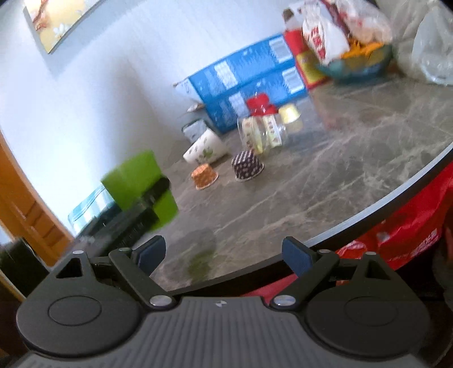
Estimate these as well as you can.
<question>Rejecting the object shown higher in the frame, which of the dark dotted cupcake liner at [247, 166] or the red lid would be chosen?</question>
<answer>the dark dotted cupcake liner</answer>
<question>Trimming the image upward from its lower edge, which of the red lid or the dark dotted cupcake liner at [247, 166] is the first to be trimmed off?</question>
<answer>the dark dotted cupcake liner</answer>
